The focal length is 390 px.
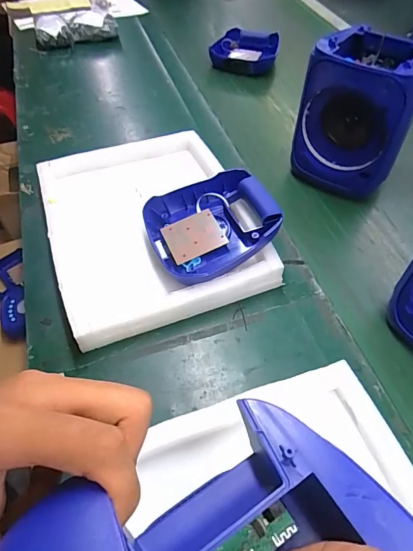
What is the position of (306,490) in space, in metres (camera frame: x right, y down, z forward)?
(0.059, 0.127, 0.229)

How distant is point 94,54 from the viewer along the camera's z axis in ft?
3.325

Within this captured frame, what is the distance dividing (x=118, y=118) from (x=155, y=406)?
63.0 centimetres

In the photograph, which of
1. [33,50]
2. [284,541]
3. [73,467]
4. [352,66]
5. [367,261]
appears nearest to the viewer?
[73,467]

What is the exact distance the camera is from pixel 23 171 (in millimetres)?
698

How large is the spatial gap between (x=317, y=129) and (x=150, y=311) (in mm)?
423

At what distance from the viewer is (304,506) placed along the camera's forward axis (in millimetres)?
227

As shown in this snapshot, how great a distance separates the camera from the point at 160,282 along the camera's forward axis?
527 millimetres

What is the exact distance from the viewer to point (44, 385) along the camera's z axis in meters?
0.193

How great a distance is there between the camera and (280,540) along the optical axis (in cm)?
22.0

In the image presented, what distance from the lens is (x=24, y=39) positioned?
1.097 meters

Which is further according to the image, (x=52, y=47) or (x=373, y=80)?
(x=52, y=47)

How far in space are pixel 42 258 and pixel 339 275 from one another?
44.2 centimetres

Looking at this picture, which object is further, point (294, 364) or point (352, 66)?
point (352, 66)

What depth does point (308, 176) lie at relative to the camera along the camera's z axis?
0.677 metres

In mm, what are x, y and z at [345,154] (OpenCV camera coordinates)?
(237, -207, 649)

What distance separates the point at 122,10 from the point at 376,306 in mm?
1186

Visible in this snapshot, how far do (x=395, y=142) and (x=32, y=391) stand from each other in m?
0.607

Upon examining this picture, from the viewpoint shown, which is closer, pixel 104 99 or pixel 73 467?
pixel 73 467

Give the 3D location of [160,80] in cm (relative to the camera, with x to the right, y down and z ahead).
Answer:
(-10.7, -46.1, 90.8)

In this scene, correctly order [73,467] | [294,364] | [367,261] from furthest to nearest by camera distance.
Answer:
[367,261], [294,364], [73,467]

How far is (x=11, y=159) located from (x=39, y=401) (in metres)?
1.510

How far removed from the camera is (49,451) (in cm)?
16.4
